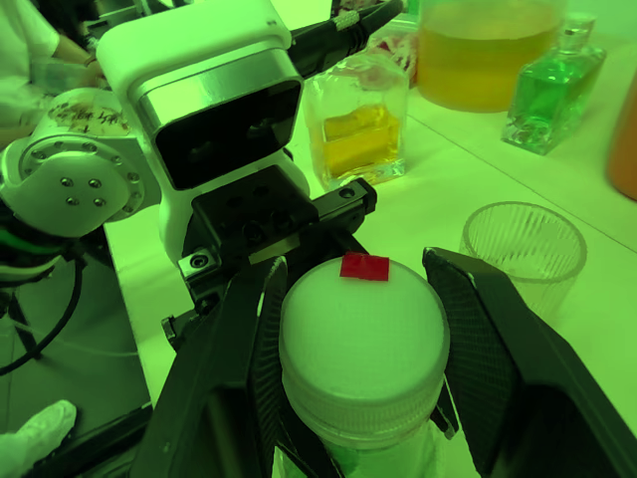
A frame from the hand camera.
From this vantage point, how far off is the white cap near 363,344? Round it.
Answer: ~8 centimetres
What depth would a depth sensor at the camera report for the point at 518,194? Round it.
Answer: ~39 centimetres
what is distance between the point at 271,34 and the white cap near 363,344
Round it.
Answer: ~8 centimetres
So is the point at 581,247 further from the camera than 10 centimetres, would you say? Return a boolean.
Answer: true
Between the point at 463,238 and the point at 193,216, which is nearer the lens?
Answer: the point at 193,216
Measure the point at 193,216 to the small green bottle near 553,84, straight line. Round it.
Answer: ~42 centimetres
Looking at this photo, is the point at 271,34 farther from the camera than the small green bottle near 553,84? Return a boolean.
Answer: false
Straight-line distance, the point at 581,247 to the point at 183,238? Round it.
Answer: ~22 centimetres
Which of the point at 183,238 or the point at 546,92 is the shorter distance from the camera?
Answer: the point at 183,238
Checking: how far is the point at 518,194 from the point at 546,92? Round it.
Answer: ~11 centimetres
